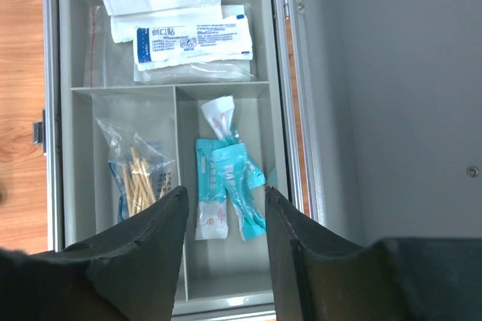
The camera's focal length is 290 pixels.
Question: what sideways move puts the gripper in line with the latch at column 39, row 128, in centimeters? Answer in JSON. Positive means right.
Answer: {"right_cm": -11.8}

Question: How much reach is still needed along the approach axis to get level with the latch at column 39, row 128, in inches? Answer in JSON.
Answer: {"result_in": 1.8}

